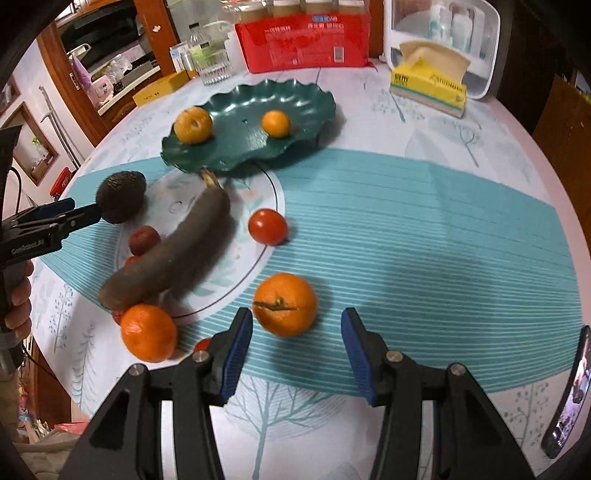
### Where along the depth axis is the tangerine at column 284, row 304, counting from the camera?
Approx. 120 millimeters.

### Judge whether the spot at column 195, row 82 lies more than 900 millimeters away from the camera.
No.

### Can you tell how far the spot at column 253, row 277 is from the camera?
Approx. 168 millimeters.

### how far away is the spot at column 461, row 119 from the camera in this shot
Approx. 250 millimeters.

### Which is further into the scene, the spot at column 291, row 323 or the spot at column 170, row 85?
The spot at column 170, row 85.

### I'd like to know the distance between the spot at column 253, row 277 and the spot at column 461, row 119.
Approx. 401 millimeters.

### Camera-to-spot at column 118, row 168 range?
Approx. 296 millimeters.

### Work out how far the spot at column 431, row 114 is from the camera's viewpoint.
Approx. 258 millimeters.

